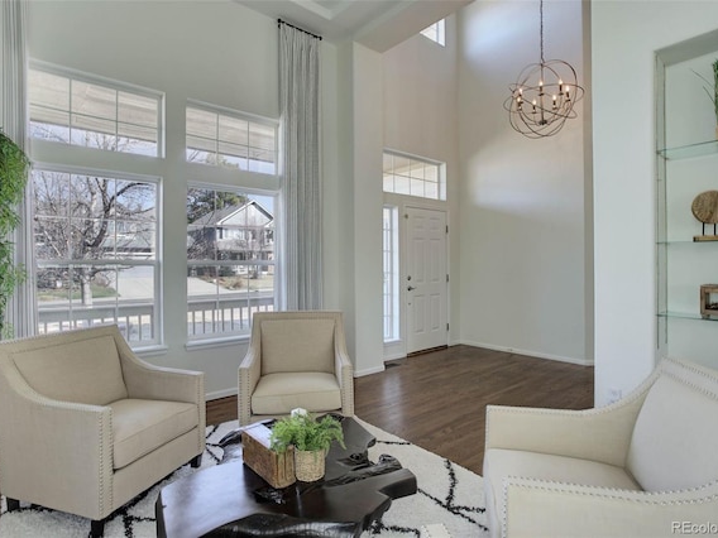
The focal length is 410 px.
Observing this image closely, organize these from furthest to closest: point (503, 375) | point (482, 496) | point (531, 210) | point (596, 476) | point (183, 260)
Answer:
point (531, 210)
point (503, 375)
point (183, 260)
point (482, 496)
point (596, 476)

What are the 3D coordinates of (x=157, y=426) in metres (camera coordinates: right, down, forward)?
(-1.06, 0.82, 2.10)

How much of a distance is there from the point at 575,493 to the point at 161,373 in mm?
2236

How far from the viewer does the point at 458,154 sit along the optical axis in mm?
6382

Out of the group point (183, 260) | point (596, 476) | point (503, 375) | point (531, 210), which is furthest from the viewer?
point (531, 210)

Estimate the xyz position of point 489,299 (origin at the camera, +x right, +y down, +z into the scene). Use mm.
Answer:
(1940, 461, 6079)

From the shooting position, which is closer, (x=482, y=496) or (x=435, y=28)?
(x=482, y=496)

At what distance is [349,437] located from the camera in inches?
78.7

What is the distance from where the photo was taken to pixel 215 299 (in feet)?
13.1

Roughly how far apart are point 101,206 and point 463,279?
4917 millimetres

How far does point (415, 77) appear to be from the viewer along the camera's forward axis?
5.72 m

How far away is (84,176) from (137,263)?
32.0 inches

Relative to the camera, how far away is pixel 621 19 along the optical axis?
251 cm

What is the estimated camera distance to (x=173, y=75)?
11.9 ft

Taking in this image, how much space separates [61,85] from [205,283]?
77.6 inches

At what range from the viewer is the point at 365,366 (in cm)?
475

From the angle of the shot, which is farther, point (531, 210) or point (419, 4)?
point (531, 210)

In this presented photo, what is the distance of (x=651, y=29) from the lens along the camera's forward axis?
2388mm

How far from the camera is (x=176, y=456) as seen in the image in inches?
87.8

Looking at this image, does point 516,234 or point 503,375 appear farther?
point 516,234

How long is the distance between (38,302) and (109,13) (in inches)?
94.7

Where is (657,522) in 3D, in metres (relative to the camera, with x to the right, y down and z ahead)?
(0.82, 0.70, 1.14)

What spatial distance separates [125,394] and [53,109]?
233 cm
